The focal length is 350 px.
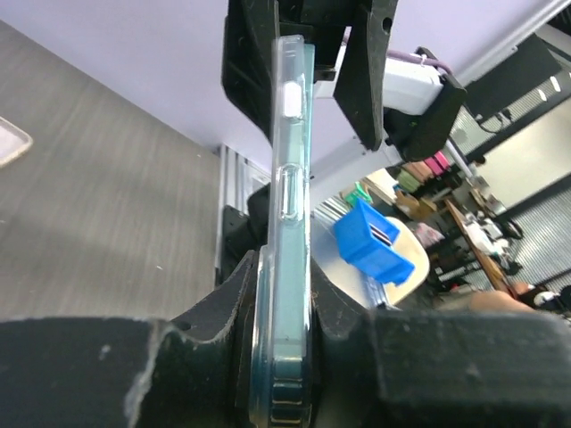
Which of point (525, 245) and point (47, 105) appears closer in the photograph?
point (47, 105)

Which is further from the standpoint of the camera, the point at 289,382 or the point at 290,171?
the point at 290,171

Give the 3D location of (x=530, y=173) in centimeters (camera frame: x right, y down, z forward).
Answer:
(301.4, -52.6, 428.0)

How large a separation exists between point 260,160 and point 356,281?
0.399 meters

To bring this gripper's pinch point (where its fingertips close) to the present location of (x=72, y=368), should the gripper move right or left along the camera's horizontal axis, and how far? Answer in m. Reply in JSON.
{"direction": "left", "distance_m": 0.016}

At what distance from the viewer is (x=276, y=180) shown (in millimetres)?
106

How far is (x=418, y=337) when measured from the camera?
0.109ft

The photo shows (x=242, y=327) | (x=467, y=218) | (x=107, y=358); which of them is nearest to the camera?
(x=107, y=358)

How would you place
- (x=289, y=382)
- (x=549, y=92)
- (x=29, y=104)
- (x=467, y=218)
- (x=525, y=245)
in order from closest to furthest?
1. (x=289, y=382)
2. (x=29, y=104)
3. (x=467, y=218)
4. (x=525, y=245)
5. (x=549, y=92)

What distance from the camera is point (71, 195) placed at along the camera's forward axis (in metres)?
0.471

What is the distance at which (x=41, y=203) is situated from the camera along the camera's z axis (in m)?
0.434

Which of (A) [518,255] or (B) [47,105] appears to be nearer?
(B) [47,105]

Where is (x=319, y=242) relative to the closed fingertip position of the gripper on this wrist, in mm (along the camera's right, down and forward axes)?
(89, 51, 748)

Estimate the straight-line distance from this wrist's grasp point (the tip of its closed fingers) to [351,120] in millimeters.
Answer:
139

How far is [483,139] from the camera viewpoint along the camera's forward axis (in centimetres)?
446.7

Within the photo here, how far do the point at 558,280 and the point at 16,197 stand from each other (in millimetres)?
4381

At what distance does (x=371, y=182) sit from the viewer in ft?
4.636

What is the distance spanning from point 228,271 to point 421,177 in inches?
165.73

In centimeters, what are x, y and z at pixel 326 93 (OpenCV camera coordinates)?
(4.2, -13.0, 36.9)

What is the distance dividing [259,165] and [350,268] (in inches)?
14.29

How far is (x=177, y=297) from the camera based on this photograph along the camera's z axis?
499 mm

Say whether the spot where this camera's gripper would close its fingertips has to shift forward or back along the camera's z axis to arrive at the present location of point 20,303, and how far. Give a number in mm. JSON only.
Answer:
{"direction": "forward", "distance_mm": 208}

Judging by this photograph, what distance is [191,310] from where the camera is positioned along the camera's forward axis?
0.279 feet

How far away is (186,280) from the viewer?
0.528 m

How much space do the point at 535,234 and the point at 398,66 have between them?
13.881 feet

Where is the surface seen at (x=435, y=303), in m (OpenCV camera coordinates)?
(1.657, 0.973, 3.866)

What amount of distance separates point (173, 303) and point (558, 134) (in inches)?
202.82
